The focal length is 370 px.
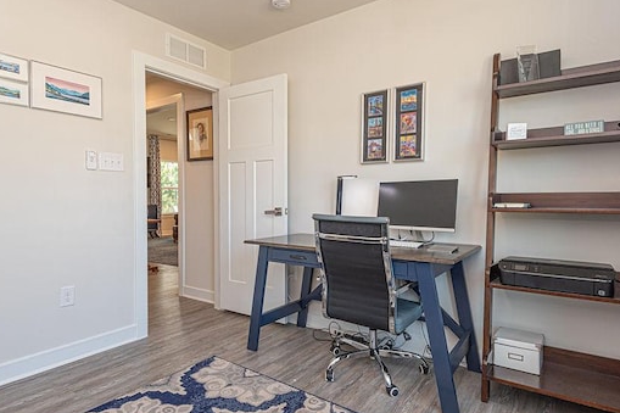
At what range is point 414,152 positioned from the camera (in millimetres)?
2612

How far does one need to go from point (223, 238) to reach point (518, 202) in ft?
7.92

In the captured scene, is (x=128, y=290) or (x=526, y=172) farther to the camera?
(x=128, y=290)

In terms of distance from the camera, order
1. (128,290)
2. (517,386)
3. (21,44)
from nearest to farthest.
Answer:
(517,386) < (21,44) < (128,290)

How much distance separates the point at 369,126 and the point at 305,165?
652 mm

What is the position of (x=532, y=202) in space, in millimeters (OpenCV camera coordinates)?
(1264, -18, 2174)

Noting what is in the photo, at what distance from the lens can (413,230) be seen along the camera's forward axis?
2.55 meters

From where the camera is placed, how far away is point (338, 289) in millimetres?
2149

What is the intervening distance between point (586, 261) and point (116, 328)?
3037 millimetres

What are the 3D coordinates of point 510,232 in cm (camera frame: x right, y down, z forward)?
(119, 15, 227)

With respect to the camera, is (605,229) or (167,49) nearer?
(605,229)

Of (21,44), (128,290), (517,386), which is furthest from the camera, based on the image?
(128,290)

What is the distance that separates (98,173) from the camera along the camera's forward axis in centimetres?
258

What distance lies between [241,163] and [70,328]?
182 cm

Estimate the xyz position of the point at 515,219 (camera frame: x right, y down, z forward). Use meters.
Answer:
(1.21, 0.08, 2.25)

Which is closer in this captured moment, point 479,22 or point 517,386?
point 517,386

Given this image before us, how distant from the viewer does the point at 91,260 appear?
100 inches

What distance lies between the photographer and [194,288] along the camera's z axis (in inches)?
157

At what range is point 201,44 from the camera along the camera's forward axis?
334 centimetres

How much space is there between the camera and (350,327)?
2945mm

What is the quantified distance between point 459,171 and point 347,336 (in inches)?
55.9

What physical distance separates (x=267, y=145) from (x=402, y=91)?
1179mm

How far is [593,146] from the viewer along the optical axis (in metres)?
2.05
